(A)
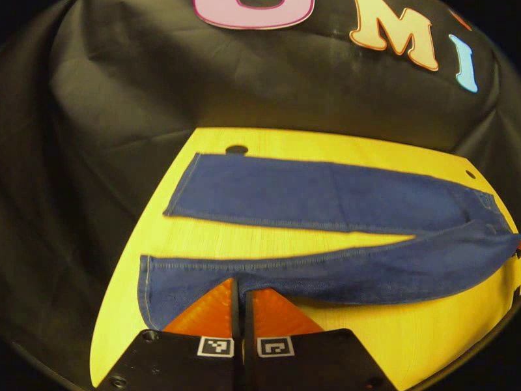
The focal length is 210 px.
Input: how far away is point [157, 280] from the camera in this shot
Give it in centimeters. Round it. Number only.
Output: 21
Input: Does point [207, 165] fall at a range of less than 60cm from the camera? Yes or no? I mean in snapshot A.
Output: Yes.
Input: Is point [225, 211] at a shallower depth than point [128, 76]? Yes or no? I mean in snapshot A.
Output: Yes.
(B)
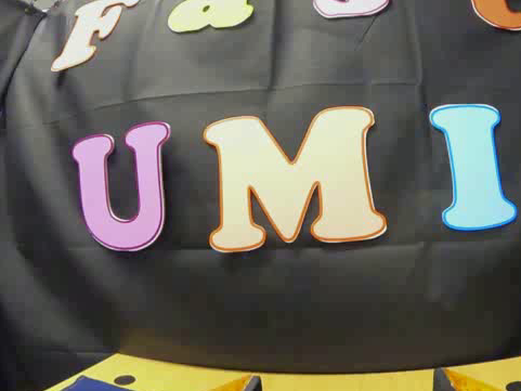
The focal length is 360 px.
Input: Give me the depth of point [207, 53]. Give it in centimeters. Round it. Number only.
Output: 77
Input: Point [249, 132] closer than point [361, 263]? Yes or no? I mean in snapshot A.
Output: No.
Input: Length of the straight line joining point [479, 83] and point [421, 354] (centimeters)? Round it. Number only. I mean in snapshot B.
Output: 71
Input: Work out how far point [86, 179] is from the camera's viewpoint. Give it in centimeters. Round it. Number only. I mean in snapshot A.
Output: 45
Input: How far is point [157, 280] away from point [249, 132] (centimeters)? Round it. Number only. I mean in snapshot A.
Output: 49
